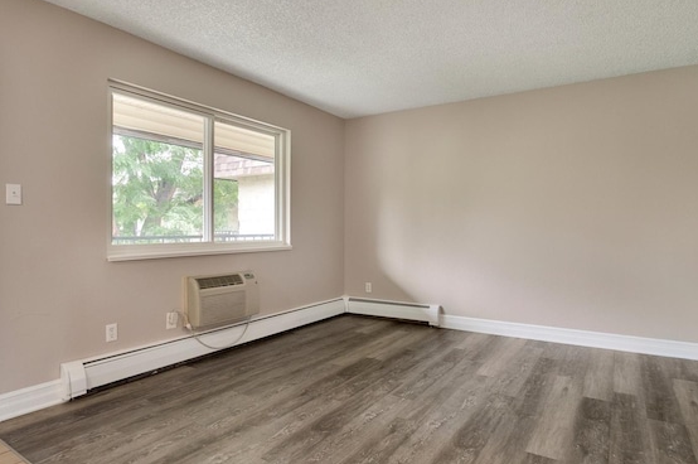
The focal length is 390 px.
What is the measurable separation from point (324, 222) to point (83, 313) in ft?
8.85

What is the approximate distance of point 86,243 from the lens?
271 centimetres

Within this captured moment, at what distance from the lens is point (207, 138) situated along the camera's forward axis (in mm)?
3555

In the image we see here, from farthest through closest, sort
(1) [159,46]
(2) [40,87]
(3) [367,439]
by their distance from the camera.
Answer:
(1) [159,46] > (2) [40,87] > (3) [367,439]

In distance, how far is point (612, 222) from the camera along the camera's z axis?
352cm

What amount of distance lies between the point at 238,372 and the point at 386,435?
4.62 ft

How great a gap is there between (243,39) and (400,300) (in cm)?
321

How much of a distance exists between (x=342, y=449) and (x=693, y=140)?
367cm

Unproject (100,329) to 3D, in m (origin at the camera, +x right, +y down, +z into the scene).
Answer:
(-1.71, 0.67, 2.78)

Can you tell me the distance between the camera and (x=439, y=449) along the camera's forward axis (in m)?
1.95

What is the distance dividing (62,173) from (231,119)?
5.07 ft

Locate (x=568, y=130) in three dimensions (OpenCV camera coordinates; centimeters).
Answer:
(212, -97, 372)

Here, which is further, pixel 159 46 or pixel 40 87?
pixel 159 46

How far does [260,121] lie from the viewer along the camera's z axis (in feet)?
13.1

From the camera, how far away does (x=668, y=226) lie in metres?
3.30

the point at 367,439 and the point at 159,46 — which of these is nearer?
the point at 367,439

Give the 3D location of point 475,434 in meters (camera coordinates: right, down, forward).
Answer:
(0.68, 1.09, 2.09)

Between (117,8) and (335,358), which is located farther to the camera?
(335,358)

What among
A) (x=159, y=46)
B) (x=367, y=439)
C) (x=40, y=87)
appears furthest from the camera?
(x=159, y=46)

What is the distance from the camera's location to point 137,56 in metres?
2.98

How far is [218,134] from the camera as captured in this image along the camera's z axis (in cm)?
369

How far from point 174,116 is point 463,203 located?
2.95 metres

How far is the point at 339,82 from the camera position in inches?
151
